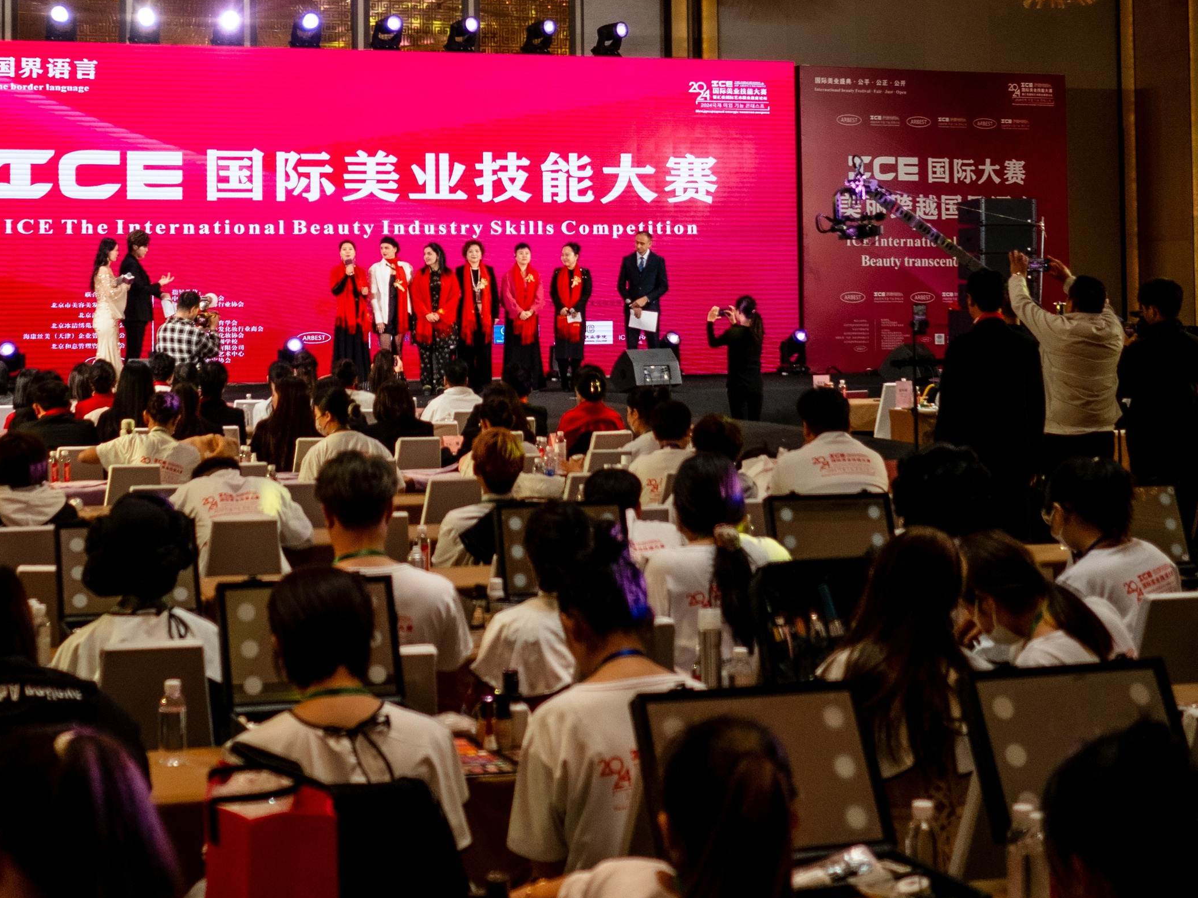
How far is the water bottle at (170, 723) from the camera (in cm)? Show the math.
Edges: (172, 678), (172, 767)
Physical span ~ 18.6 cm
Span in the image = 767 - 678 = 89 px
Focal length ~ 1920 px
Depth = focal length * physical span / span in the image = 1920 * 18.6 / 89 = 401.3 cm
